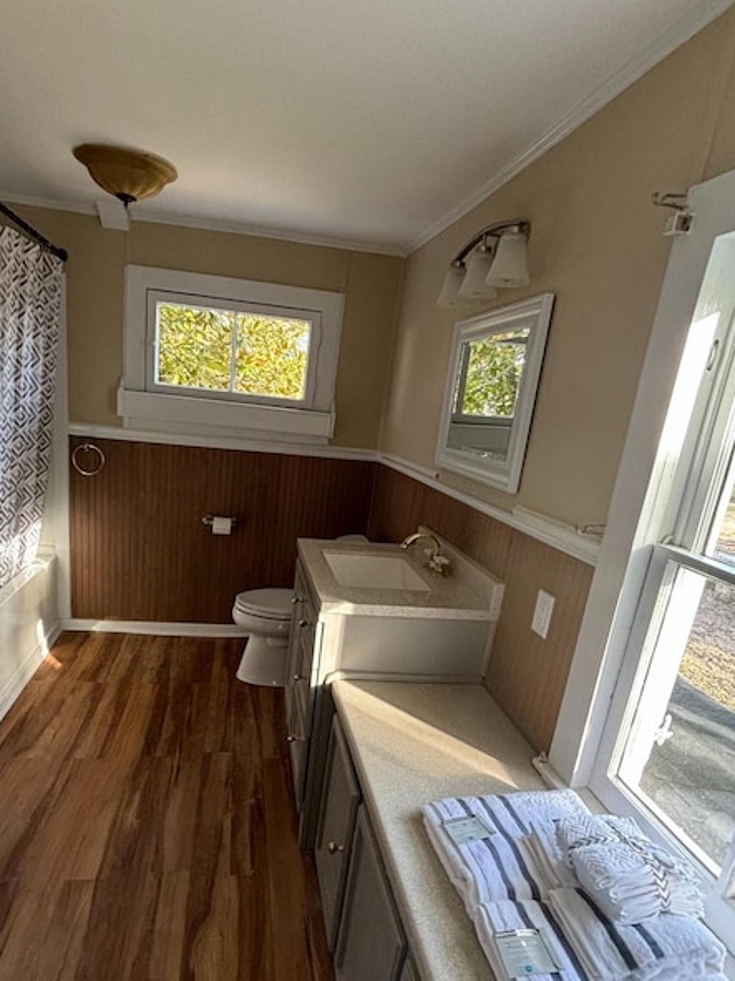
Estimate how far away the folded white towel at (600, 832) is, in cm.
100.6
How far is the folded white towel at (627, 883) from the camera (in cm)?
87.1
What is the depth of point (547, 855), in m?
0.97
